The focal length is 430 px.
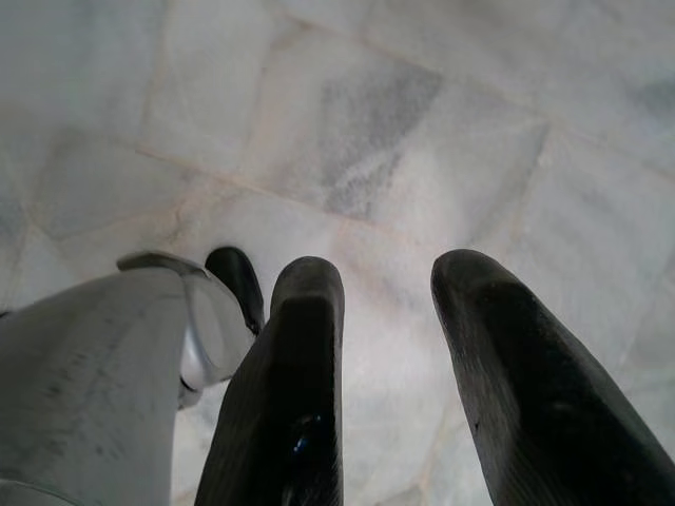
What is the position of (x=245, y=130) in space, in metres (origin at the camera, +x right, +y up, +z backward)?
(-0.134, 0.173, -0.618)

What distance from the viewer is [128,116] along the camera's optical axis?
60.5cm

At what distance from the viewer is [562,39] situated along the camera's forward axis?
0.65 meters

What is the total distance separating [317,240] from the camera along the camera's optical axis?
2.092 feet

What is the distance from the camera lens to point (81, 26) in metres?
0.59

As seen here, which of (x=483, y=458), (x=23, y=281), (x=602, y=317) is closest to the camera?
(x=483, y=458)

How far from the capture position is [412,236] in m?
0.65

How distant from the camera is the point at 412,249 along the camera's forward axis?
25.62 inches

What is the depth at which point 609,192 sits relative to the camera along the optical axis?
2.213 ft

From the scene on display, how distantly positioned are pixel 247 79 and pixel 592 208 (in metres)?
0.57

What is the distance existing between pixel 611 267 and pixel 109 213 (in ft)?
2.55

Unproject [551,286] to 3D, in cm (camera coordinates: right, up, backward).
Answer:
(34.0, -5.9, -67.8)

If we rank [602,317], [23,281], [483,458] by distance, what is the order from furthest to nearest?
[602,317], [23,281], [483,458]

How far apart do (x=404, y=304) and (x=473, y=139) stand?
27.2 centimetres

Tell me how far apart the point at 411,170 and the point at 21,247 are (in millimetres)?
576

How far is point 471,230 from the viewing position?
65.7 centimetres

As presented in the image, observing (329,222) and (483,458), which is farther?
(329,222)

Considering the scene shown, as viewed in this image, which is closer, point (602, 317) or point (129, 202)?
point (129, 202)

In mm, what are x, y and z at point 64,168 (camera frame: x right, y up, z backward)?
(-388, 115, -602)

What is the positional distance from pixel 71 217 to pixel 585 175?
77.9 cm

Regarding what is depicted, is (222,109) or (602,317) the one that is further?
(602,317)

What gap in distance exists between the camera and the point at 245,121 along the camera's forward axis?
618 mm

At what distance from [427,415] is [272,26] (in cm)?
63.3
